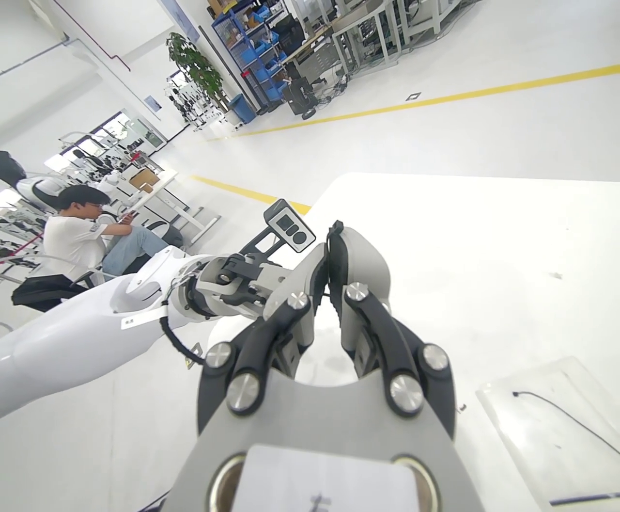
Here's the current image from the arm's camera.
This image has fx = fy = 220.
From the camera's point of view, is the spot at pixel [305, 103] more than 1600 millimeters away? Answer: Yes
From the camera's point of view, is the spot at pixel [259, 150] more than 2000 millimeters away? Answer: Yes
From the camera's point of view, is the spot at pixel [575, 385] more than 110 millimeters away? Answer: Yes
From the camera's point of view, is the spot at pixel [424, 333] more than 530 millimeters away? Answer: No
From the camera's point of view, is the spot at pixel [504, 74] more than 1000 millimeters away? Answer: Yes
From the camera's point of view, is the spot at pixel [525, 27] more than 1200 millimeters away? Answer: Yes
